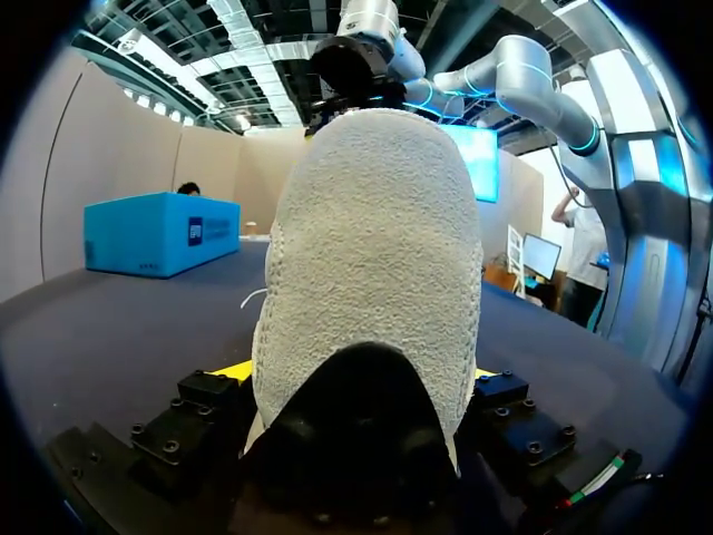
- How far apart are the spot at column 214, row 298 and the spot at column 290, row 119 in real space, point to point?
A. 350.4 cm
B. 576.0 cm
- B
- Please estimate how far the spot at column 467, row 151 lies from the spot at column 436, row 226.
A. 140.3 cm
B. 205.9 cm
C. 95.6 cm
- B
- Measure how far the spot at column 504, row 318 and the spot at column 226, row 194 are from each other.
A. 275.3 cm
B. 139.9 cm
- A
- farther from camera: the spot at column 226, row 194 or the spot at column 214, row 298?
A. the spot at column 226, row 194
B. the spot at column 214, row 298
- A
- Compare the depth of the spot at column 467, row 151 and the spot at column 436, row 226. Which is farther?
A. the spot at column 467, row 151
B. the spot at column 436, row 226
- A
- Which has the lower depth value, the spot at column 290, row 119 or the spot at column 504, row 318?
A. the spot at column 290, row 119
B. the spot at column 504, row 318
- B
